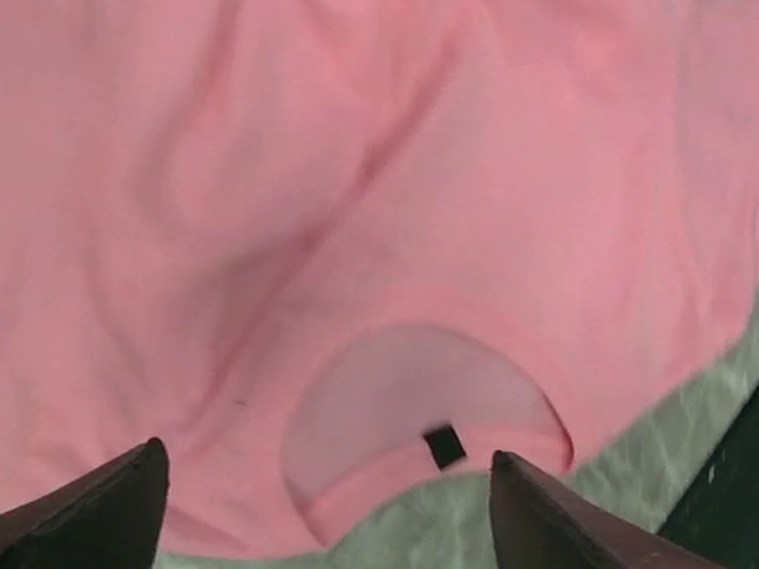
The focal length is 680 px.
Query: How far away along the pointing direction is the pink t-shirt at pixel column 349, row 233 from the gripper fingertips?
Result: 17.5 cm in the pointing direction.
